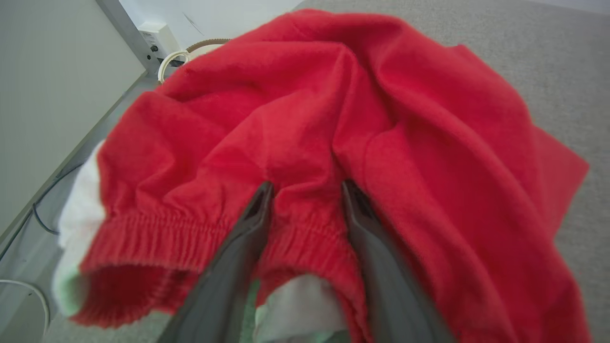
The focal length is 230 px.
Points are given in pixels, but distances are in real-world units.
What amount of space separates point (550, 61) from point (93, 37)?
2.545 feet

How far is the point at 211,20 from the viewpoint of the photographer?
51.1 cm

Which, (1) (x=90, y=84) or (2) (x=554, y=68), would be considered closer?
(2) (x=554, y=68)

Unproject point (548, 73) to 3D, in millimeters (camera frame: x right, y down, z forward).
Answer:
(145, -55, 128)

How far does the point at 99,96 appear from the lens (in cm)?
56.2

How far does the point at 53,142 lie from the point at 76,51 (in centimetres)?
21.1

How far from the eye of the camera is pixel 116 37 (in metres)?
0.558

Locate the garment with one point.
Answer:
[295, 104]

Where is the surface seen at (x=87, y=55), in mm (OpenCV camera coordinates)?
(-496, -255, 512)

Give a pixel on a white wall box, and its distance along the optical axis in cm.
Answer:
[157, 35], 56.1 cm

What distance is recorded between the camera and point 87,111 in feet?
1.799

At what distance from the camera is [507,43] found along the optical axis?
0.147 meters

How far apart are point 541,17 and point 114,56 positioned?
0.786 m

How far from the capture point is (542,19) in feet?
0.517

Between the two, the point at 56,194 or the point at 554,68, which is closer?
the point at 554,68

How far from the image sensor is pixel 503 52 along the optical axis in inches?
5.69

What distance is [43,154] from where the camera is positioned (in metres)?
0.482

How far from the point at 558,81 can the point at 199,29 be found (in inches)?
24.87
